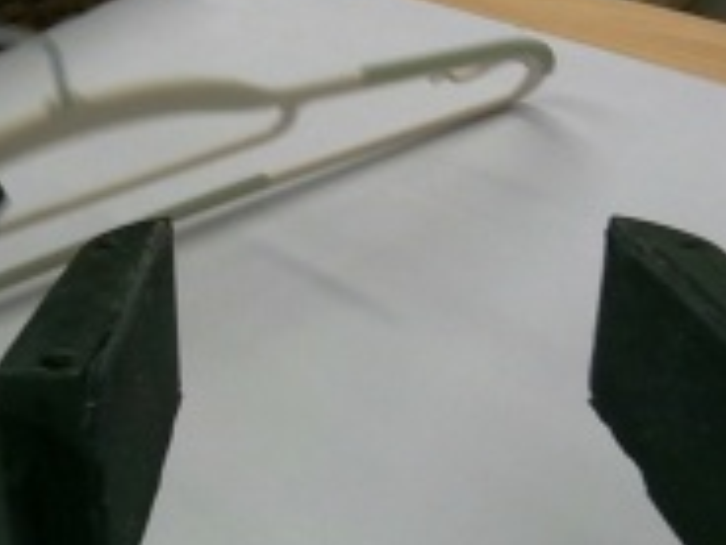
### Looking at this photo, is point (581, 353) or point (242, 136) farther from where the picture was taken?
point (242, 136)

### Work out how much farther point (696, 45) lies from the camera than point (581, 234) does. Answer in cm.
about 13.1 centimetres

### Tell me which of point (613, 211) and point (45, 507) is more distant from the lens.
point (613, 211)

### Guess how far point (676, 266) is from the lens. Answer in cm.
about 9.1 centimetres

